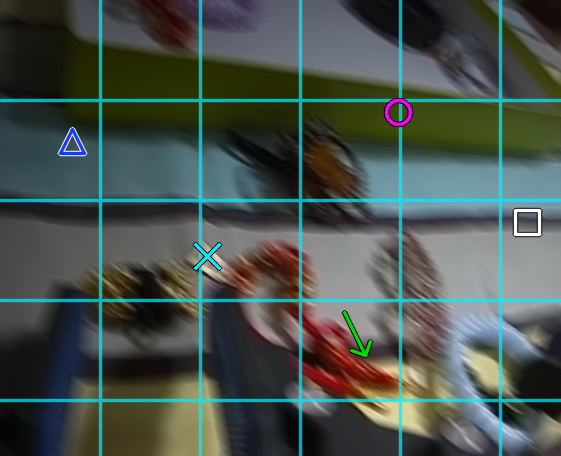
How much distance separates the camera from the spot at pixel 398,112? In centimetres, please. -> 21
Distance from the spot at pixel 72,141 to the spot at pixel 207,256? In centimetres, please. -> 6
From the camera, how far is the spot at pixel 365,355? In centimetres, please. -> 16
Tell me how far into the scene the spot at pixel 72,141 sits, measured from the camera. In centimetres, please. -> 16
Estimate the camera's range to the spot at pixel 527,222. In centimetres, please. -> 24
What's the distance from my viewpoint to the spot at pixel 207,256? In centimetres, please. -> 16
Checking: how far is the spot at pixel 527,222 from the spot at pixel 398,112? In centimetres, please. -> 9
